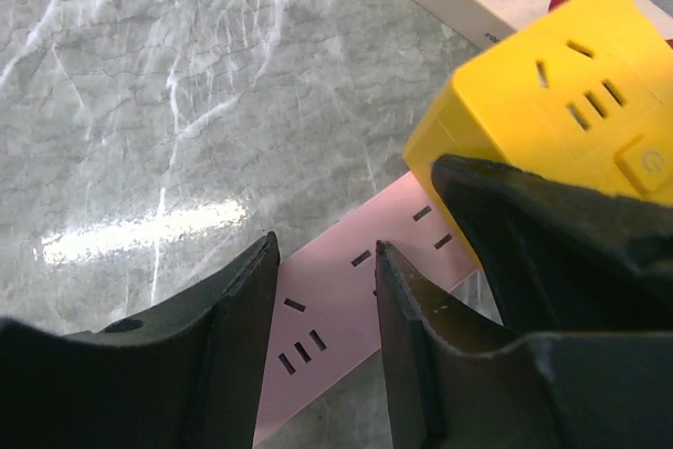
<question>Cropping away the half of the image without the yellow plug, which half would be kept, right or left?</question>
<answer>right</answer>
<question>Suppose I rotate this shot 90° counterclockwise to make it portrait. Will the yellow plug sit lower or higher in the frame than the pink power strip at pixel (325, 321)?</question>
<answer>higher</answer>
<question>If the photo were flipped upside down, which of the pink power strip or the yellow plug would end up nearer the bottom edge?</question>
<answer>the yellow plug</answer>
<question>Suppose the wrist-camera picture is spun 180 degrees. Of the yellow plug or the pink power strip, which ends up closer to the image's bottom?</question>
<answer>the yellow plug</answer>
